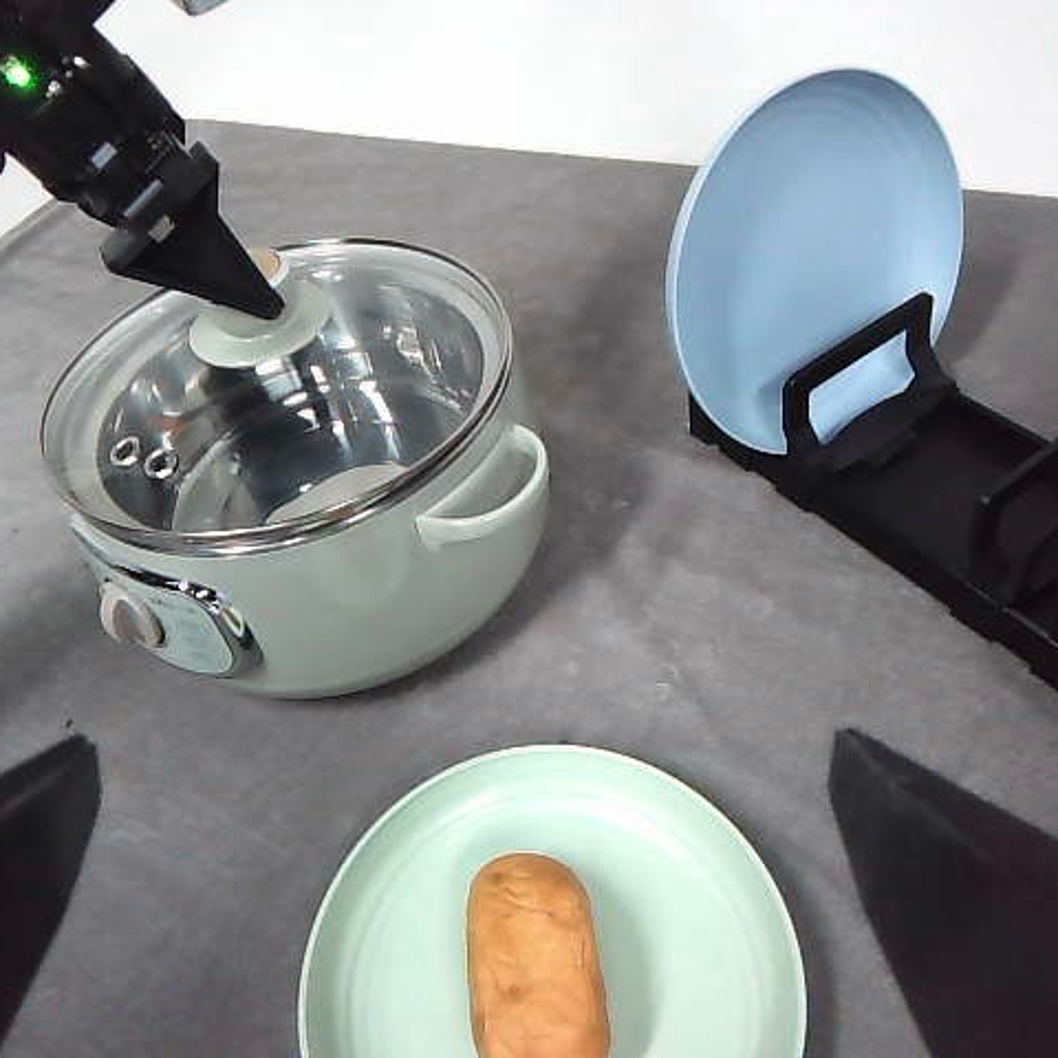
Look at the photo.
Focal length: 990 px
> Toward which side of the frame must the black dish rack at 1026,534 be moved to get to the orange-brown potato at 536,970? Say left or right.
Left
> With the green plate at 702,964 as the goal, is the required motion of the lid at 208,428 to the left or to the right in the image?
Right
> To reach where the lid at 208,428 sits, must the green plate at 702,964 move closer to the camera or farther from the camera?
Farther
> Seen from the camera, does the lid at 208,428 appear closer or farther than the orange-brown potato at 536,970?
Farther
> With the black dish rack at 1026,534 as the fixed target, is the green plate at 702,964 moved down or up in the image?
Up
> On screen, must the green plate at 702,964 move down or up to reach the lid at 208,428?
Up
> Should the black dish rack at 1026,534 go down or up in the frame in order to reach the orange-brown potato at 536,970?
Down
